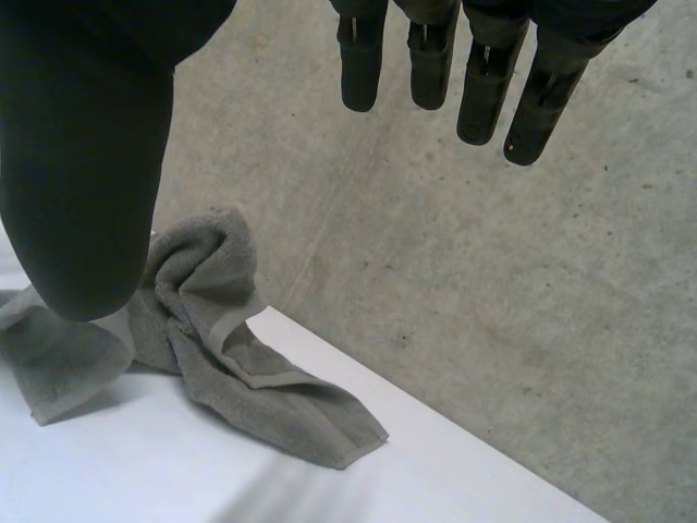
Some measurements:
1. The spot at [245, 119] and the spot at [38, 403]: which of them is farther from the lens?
the spot at [245, 119]
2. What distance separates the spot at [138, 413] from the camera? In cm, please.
38 cm
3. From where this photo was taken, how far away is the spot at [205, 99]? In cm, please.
79 cm
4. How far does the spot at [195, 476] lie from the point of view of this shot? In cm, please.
35 cm
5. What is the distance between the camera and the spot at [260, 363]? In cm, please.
51 cm
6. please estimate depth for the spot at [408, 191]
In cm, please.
69 cm
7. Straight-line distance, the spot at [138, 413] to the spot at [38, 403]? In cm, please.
8 cm
